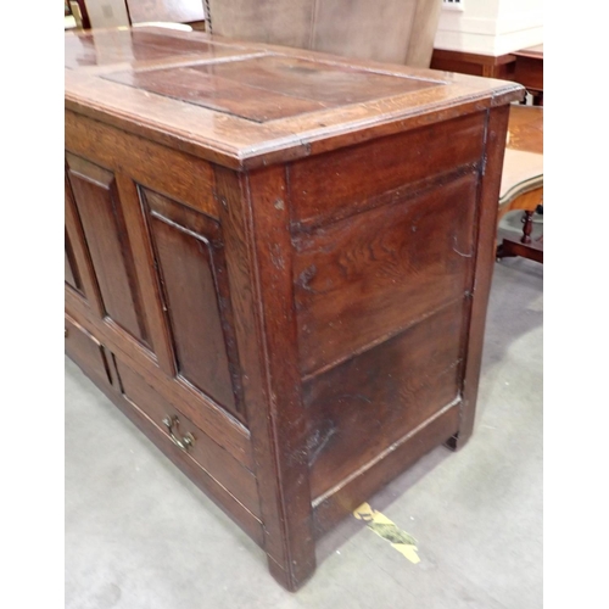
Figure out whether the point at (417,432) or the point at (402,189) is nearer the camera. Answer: the point at (402,189)
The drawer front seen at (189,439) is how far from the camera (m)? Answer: roughly 1.74 meters
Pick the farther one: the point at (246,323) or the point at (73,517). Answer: the point at (73,517)
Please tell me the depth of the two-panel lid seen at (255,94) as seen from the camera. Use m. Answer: roughly 1.52 meters
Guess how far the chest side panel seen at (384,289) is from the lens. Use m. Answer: roughly 1.54 meters
